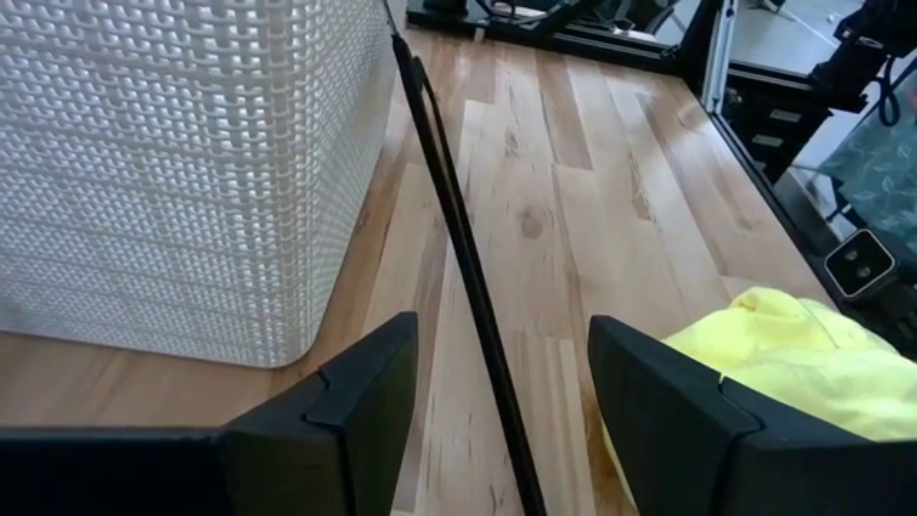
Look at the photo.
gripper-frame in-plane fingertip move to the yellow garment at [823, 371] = 6.5 inches to the right, 2.8 inches down
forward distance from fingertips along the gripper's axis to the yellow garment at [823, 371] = 3.8 inches
